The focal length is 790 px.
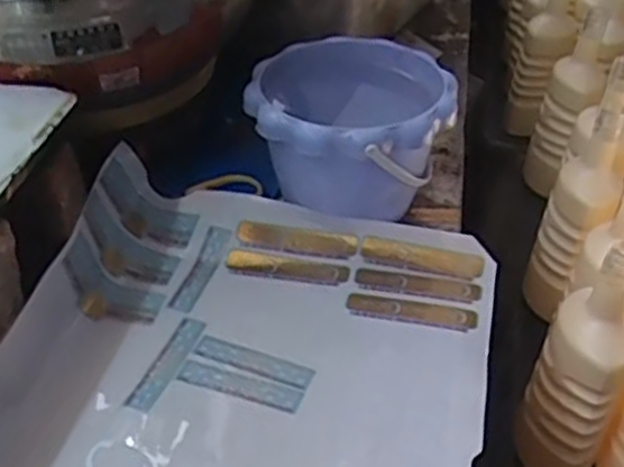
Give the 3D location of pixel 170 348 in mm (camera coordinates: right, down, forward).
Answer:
(-97, 79, 543)

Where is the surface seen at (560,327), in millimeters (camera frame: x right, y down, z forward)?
(215, 81, 682)

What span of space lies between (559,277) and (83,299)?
1.851 feet

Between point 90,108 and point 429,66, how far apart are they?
0.847 ft

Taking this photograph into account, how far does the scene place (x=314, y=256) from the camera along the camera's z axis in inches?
24.06

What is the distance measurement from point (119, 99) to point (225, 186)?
0.369ft

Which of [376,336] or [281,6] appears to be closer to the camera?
[376,336]

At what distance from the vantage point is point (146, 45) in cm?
55.2

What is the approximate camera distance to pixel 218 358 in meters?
0.53

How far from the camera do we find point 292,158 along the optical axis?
57.5cm

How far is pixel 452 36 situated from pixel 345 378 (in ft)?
1.77

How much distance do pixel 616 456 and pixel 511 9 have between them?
100.8 centimetres

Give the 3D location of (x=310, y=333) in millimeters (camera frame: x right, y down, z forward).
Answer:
(-1, 70, 549)

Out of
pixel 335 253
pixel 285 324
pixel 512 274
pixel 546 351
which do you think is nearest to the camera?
pixel 285 324

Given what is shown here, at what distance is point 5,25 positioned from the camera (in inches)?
20.48

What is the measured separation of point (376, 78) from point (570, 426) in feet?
1.14

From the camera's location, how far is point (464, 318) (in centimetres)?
56.6

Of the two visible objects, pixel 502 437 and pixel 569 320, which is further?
pixel 502 437

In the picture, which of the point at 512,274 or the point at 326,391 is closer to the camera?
the point at 326,391

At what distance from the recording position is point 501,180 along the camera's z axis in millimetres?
1297

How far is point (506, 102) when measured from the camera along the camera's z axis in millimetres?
1300

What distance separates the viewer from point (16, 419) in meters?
0.48

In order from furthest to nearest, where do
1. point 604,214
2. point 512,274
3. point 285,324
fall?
point 512,274
point 604,214
point 285,324
